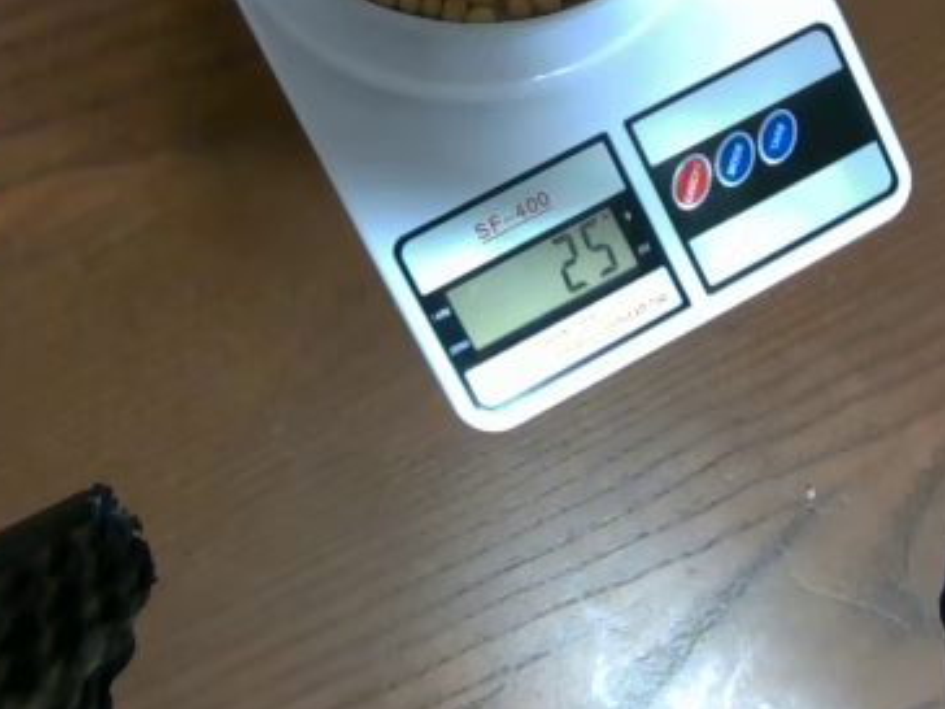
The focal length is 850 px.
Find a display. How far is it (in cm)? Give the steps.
Pixel: (582, 258)
Edge pixels: (461, 319), (624, 238)
Apparent span = √((624 - 461)² + (319 - 238)²) = 182 px
Actual span ≈ 5.1 cm
Depth = focal length · actual span / apparent span = 850 · 5.1 / 182 = 23.8 cm
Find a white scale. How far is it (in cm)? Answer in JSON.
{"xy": [582, 206], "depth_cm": 23.7}
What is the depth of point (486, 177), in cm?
23.3
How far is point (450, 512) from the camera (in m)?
0.249
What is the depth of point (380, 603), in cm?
24.6
